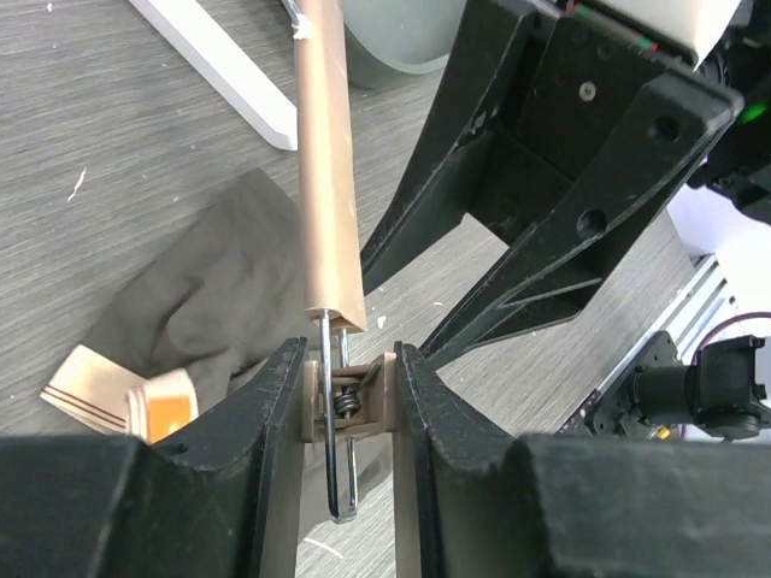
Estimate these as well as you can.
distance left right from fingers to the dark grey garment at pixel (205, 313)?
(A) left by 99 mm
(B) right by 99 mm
(A)
